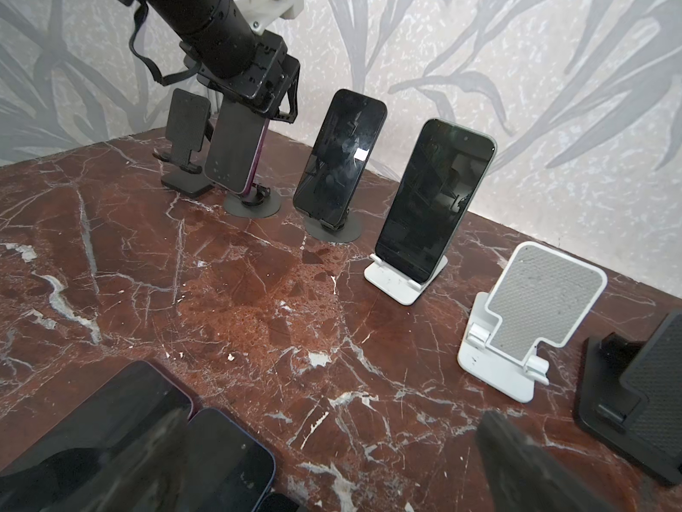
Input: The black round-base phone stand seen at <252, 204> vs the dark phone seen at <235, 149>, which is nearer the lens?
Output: dark phone
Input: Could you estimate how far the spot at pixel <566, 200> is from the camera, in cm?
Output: 45.9
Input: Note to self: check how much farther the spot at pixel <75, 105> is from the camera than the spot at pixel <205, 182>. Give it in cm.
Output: 8.6
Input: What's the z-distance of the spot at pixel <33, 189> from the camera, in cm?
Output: 38.5
